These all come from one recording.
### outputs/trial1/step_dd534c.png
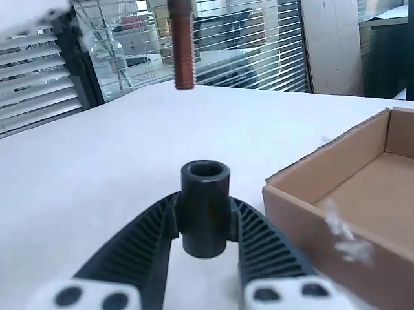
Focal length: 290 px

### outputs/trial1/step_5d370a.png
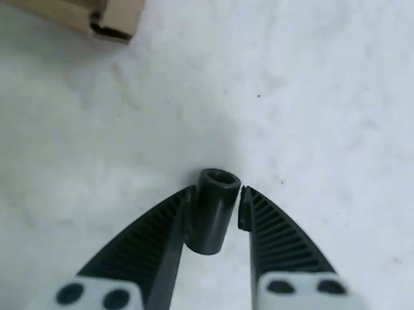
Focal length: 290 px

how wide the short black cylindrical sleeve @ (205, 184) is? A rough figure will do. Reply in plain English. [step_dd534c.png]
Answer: I'd estimate 0.02 metres.
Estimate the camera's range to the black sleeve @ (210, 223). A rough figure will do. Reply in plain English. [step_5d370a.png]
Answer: Maybe 0.12 metres.
